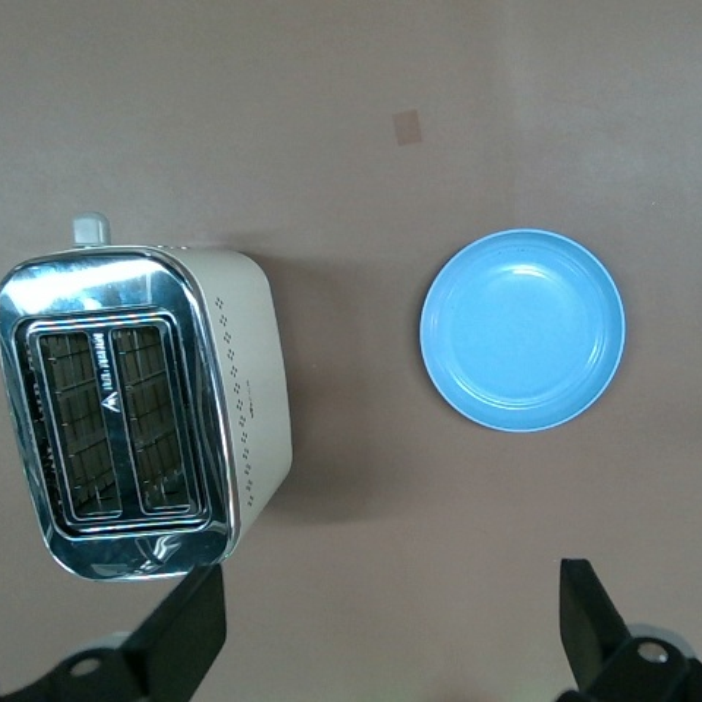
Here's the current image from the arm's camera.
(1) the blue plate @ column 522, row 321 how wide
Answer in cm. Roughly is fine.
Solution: roughly 20 cm
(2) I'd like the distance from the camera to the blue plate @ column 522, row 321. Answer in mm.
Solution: roughly 564 mm
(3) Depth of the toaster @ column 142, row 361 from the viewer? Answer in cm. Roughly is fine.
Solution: roughly 41 cm
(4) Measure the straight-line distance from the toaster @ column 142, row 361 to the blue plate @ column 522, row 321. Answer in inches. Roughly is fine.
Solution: roughly 13 in
